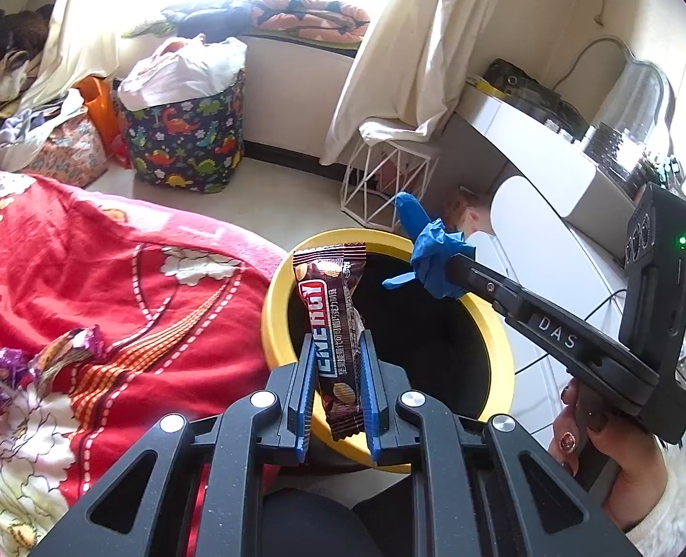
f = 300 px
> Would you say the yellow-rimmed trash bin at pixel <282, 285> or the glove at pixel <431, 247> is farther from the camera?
the yellow-rimmed trash bin
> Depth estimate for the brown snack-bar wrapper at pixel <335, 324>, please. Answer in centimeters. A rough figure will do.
approx. 11 centimeters
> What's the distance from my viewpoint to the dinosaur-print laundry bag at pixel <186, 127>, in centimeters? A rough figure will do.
approx. 83 centimeters
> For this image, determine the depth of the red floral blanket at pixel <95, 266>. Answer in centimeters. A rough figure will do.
approx. 21 centimeters
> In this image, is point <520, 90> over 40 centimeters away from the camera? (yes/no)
yes
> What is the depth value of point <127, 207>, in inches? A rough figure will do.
approx. 11 inches
